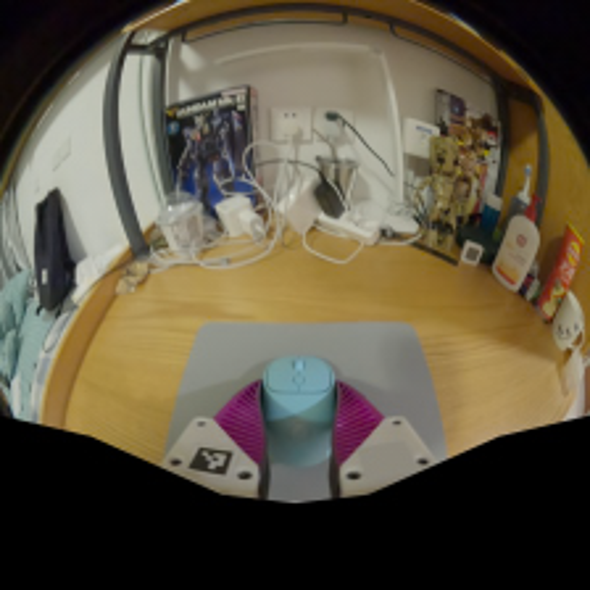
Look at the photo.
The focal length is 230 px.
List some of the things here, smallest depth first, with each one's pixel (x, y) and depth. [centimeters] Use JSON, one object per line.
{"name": "gray mouse pad", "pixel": [385, 362], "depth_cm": 22.5}
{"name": "Gundam model box", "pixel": [209, 135], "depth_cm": 34.8}
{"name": "small white cube", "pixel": [470, 254], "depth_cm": 34.9}
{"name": "clear plastic container", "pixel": [180, 222], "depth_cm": 35.0}
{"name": "gold robot figure", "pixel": [446, 183], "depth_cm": 35.4}
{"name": "white power strip", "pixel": [367, 230], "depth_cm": 37.2}
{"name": "white power adapter", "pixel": [301, 209], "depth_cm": 38.7}
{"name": "white power adapter", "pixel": [238, 217], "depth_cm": 40.9}

